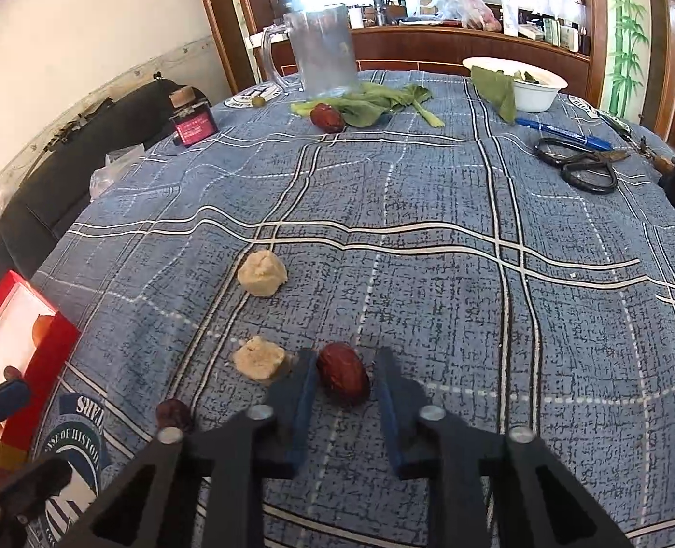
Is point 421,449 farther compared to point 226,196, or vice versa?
point 226,196

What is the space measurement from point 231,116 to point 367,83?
0.735 feet

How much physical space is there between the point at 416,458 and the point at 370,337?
7.3 centimetres

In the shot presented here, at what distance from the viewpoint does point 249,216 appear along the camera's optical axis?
21.0 centimetres

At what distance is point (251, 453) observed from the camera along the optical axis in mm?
60

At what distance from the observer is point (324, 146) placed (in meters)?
0.27

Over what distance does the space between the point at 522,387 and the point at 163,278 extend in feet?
0.73

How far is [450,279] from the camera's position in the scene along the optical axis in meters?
0.14

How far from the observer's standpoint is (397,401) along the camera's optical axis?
3.25 inches

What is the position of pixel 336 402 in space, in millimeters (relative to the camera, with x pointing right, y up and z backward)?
(-1, -54, -116)

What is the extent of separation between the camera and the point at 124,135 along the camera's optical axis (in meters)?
0.84

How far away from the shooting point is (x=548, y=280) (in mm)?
133

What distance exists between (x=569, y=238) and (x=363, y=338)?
149 millimetres

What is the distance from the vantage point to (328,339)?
0.14m

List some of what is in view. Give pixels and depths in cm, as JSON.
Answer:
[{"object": "pale cut chunk", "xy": [259, 358], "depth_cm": 12.1}, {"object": "blue pen", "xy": [563, 134], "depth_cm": 23.3}, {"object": "darker wrinkled date", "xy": [175, 414], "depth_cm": 10.7}, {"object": "red date", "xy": [342, 372], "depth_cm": 11.1}]

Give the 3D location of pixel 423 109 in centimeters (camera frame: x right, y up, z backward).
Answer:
(9.9, 19.4, -30.1)

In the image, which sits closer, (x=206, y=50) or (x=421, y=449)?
(x=421, y=449)

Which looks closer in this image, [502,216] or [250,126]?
[502,216]
